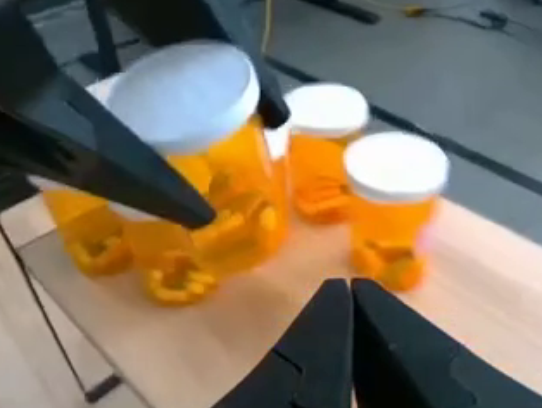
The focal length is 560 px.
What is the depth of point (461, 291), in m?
0.265
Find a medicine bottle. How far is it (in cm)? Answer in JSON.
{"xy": [328, 106], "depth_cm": 29.3}
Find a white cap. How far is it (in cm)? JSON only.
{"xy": [397, 163], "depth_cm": 25.2}
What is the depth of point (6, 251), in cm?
53.1
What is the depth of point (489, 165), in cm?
206.1
